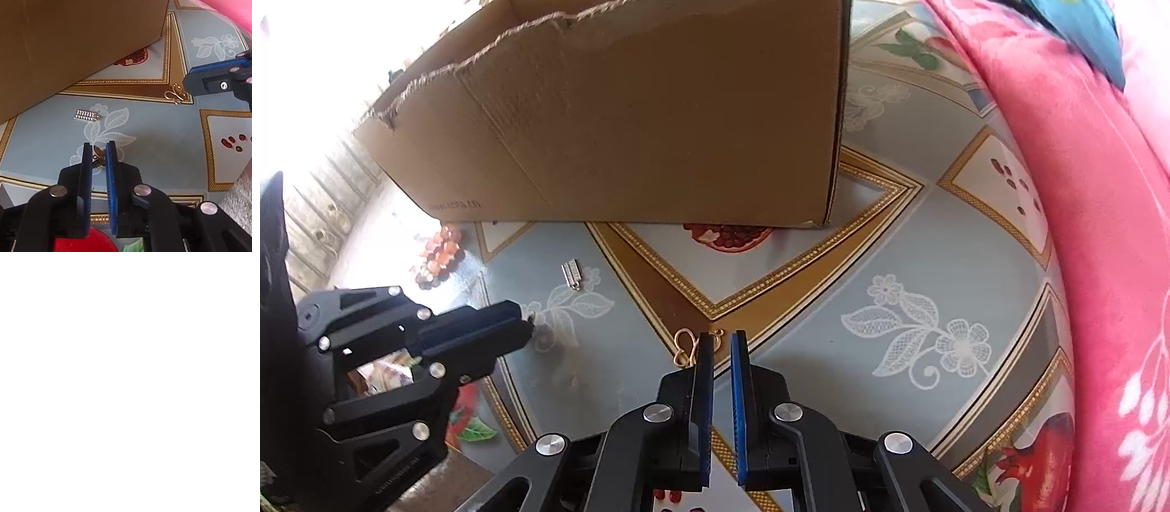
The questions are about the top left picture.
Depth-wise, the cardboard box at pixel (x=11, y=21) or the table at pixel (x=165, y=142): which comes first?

the cardboard box

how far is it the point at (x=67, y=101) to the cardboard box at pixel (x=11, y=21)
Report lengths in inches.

3.1 in

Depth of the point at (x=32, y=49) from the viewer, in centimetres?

11.3 cm

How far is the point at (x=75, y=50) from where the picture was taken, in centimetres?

14.0 cm

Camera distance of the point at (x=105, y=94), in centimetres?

16.5 cm

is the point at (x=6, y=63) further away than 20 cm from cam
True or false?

false

